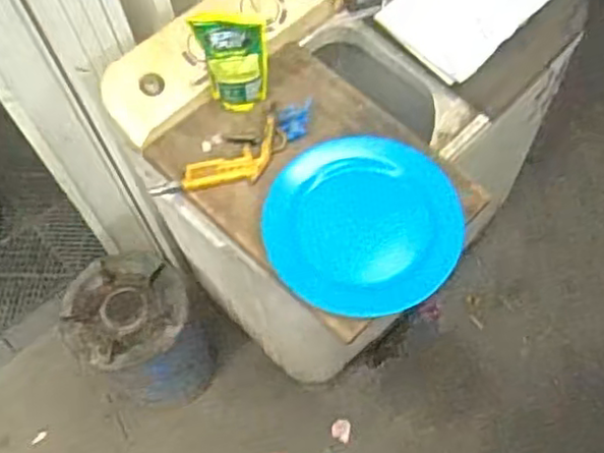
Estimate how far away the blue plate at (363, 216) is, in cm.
86.7
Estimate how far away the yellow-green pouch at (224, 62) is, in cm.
89.9
